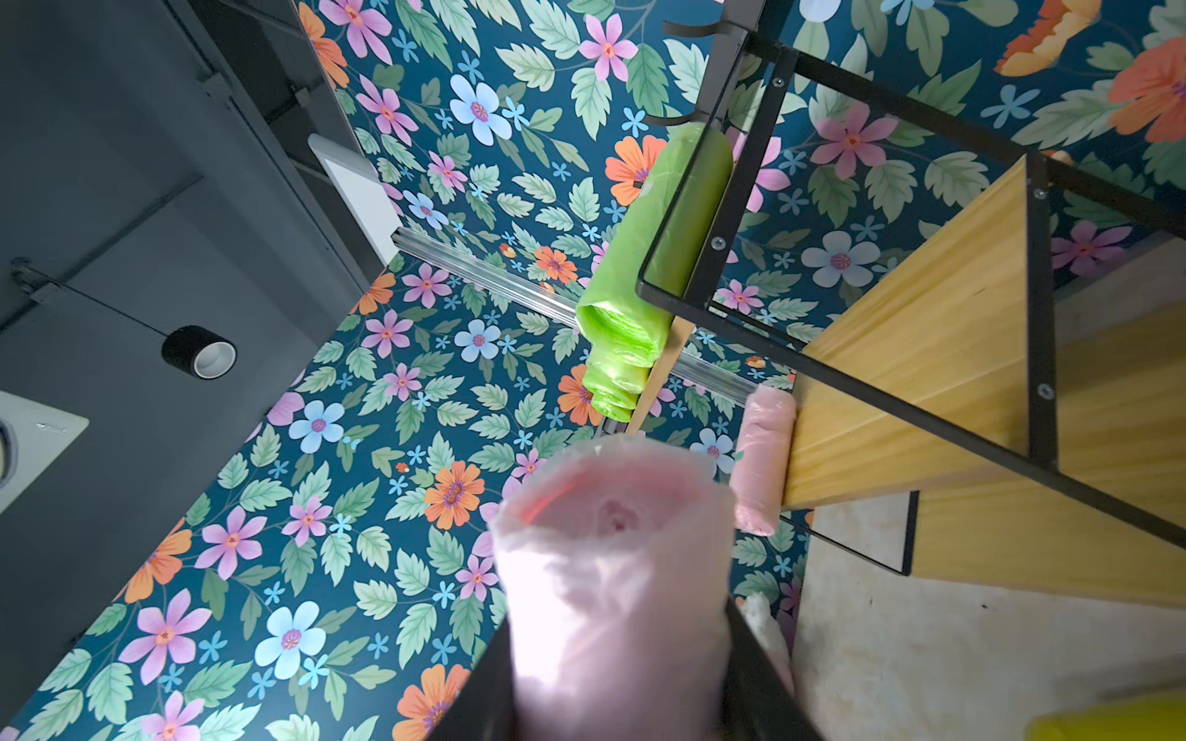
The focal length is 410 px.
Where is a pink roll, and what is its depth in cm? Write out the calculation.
Pixel: (768, 423)
Edges: (749, 532), (772, 387)
Span in pixels = sqrt((772 - 749)**2 + (532 - 387)**2) = 147 px
Actual span ~ 14.8 cm
Depth = focal length * actual span / span in pixels = 410 * 14.8 / 147 = 41.3 cm
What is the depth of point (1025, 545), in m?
0.341
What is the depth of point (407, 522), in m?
0.661
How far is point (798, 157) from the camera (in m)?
0.457
